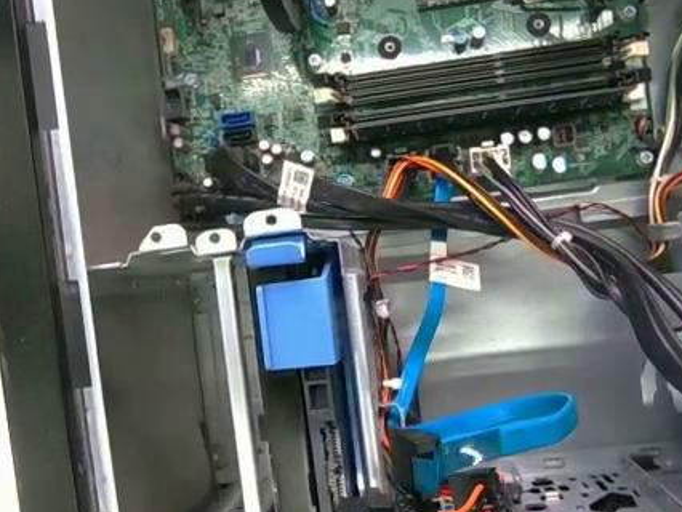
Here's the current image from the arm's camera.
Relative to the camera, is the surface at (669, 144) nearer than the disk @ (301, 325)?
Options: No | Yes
No
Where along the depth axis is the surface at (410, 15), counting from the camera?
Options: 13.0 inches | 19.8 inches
13.0 inches
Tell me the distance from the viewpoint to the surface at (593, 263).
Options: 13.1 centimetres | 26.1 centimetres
26.1 centimetres
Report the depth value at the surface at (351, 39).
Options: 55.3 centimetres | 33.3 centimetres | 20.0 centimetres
33.3 centimetres
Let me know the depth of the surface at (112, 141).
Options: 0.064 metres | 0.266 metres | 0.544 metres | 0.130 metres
0.266 metres
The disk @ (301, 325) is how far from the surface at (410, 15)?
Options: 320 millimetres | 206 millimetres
206 millimetres
